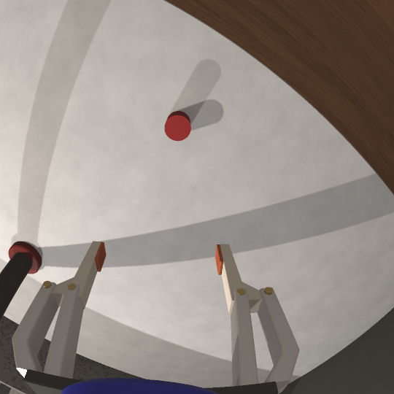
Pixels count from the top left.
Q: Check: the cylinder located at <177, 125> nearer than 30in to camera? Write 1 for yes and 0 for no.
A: 1
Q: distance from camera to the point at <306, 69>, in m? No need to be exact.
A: 1.14m
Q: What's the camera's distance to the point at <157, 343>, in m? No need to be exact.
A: 0.71m
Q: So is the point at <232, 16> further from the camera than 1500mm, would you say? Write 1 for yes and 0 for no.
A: 0
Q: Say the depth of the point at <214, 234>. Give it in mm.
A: 537mm
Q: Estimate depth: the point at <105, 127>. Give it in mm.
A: 433mm
